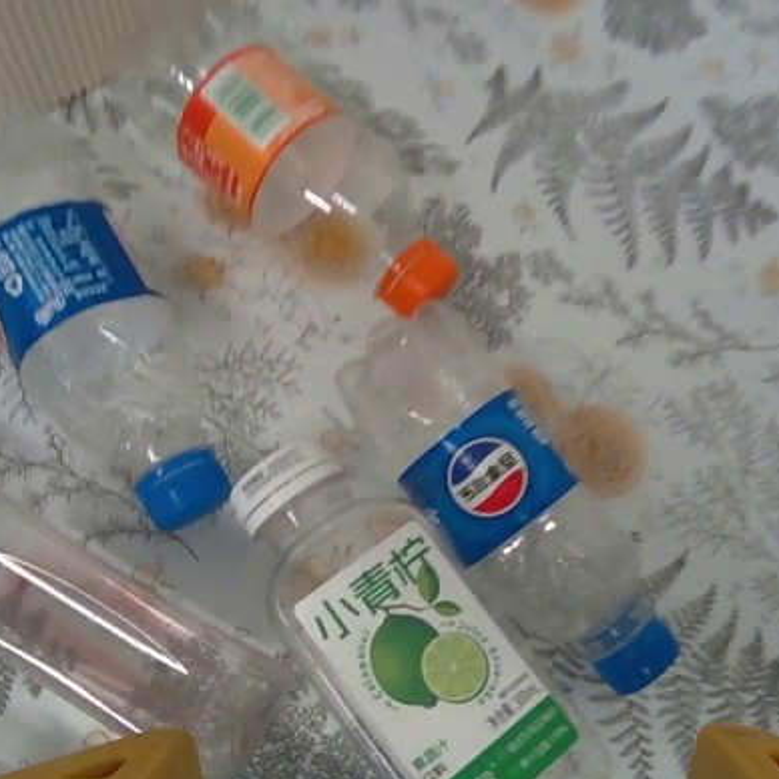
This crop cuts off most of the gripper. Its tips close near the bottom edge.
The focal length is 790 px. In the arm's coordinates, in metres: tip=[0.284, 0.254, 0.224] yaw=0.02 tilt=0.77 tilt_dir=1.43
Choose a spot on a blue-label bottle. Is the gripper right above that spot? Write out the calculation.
Blue-label bottle: at (504, 498)
Going straight down, the gripper lands at: (363, 742)
Gap right in the picture ≈ 0.046 m
Gap up in the picture ≈ 0.078 m
Picture right, in the arm's axes = (cos(yaw), sin(yaw)) = (cos(0.02), sin(0.02)) = (1.000, 0.020)
Picture up, in the arm's axes = (-sin(yaw), cos(yaw)) = (-0.020, 1.000)
Move = gap right · picture right + gap up · picture up = 0.046 · (1.000, 0.020) + 0.078 · (-0.020, 1.000) = (0.044, 0.079) m
Goal = tip + move = (0.284, 0.254) + (0.044, 0.079) = (0.328, 0.333) m
Distance to move = √(0.044² + 0.079²) = 0.090 m
Lined up (within 0.02 m)? 0.090 ≥ 0.02, so no
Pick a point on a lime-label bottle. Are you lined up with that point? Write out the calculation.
Lime-label bottle: at (430, 693)
Going straight down, the gripper lands at: (363, 742)
Gap right in the picture ≈ 0.022 m
Gap up in the picture ≈ 0.016 m
Picture right, in the arm's axes = (cos(yaw), sin(yaw)) = (cos(0.02), sin(0.02)) = (1.000, 0.020)
Picture up, in the arm's axes = (-sin(yaw), cos(yaw)) = (-0.020, 1.000)
Move = gap right · picture right + gap up · picture up = 0.022 · (1.000, 0.020) + 0.016 · (-0.020, 1.000) = (0.022, 0.016) m
Goal = tip + move = (0.284, 0.254) + (0.022, 0.016) = (0.306, 0.270) m
Distance to move = √(0.022² + 0.016²) = 0.027 m
Lined up (within 0.02 m)? 0.027 ≥ 0.02, so no
